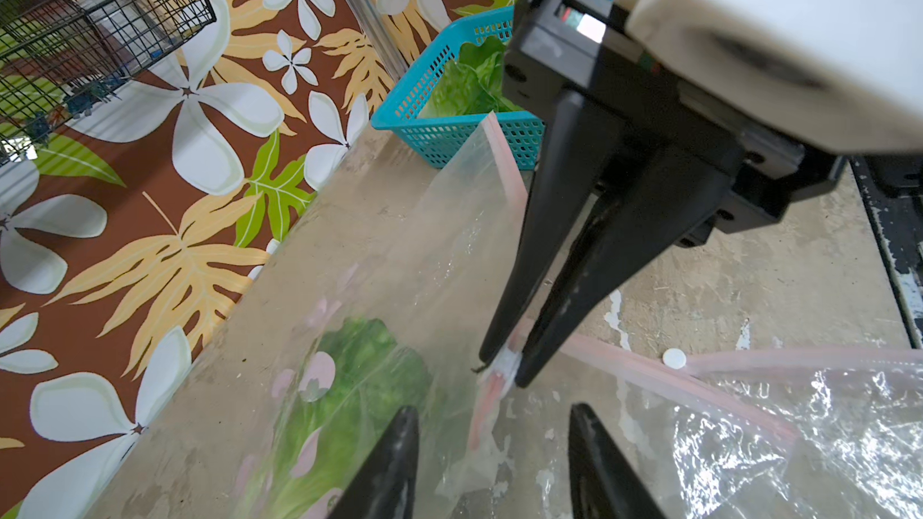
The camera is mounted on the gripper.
[INFO] the blue basket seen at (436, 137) offset from gripper (L/R) (inches; count right as positive): -3.0
[INFO] end effector to the blue basket axial (inches): 16.1
